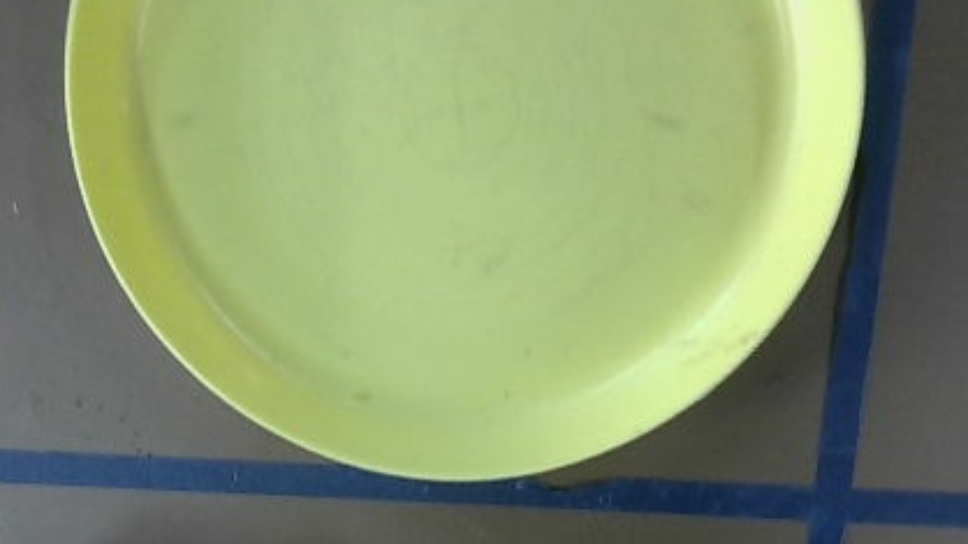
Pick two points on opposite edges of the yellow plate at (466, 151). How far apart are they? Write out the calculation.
Physical size ≈ 18.2 cm
Edges: (77, 170), (848, 170)
Size in the image = 848 − 77 = 771 px
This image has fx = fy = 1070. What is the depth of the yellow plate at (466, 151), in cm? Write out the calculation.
Distance from the camera = focal length × physical size ÷ size in the image = 1070 × 18.2 ÷ 771 = 25.3 cm
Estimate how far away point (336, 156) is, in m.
0.269
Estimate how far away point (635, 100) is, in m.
0.261
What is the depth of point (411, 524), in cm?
29.6
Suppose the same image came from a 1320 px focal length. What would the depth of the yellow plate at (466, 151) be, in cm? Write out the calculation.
Distance from the camera = focal length × physical size ÷ size in the image = 1320 × 18.2 ÷ 771 = 31.2 cm
